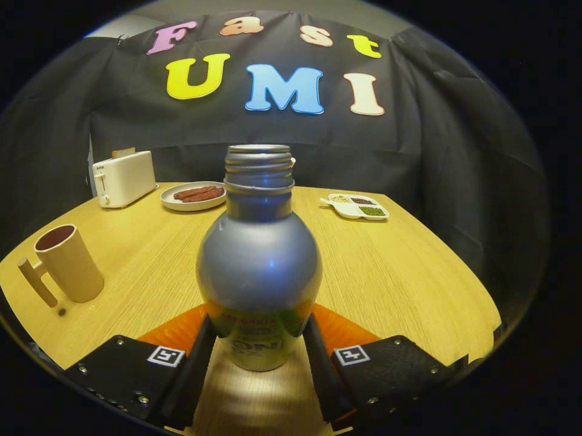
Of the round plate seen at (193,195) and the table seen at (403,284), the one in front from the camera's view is the table.
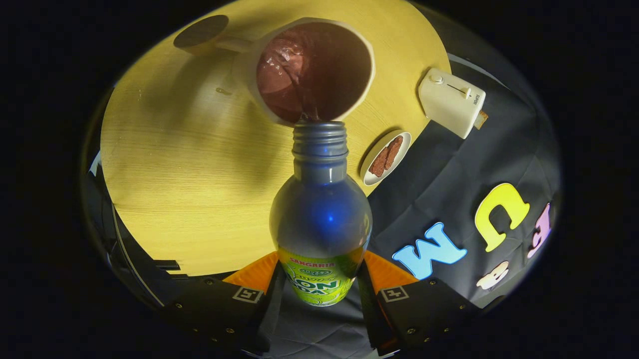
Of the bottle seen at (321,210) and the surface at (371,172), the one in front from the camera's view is the bottle seen at (321,210).
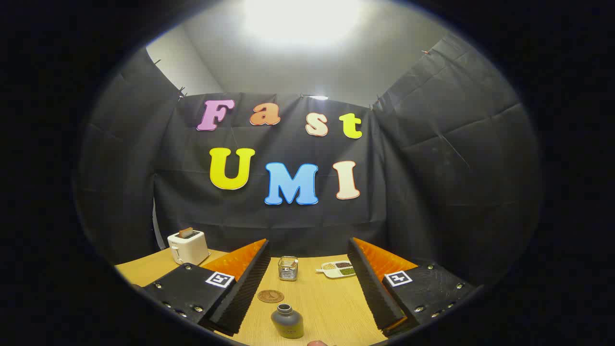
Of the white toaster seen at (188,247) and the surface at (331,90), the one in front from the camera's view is the white toaster seen at (188,247).
